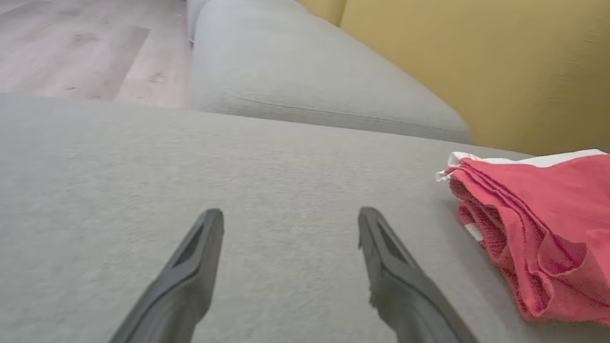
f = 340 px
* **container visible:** Nope
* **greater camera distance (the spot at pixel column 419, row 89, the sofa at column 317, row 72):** The spot at pixel column 419, row 89
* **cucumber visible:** Nope
